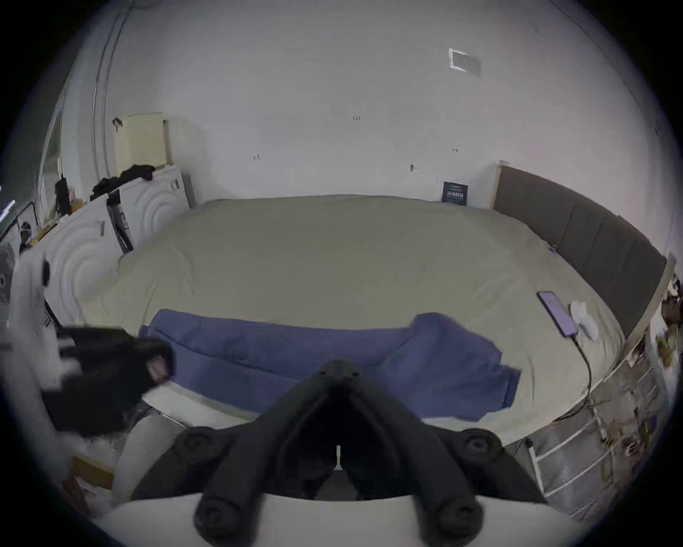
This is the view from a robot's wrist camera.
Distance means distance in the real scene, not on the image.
Can you estimate how far pixel <224, 196> is from pixel <488, 175>? Reply in plain English. -> Close to 72.4 inches.
Length of the straight line joining pixel <336, 139> and pixel <334, 97>? Reply in plain English. -> About 10.5 inches.
Checking: how far is pixel <488, 175> from my camera right now? Reply in plain English. -> Somewhere near 39.1 inches.
Which one's further back, pixel <477, 245> or pixel <336, 139>? Reply in plain English. -> pixel <336, 139>
Estimate the camera's range to pixel <224, 196>. Reply in plain English. -> About 49.3 inches from the camera.
Work out how far pixel <418, 331> is from the camera's viewpoint. Reply in plain English. -> Looks like 10.6 inches.
how far away is pixel <228, 287> from the camera in this shot
Reply in plain English. -> Estimated at 16.7 inches.
What depth would a depth sensor at the camera report for pixel <334, 97>? Reply in plain English. -> Around 34.0 inches.
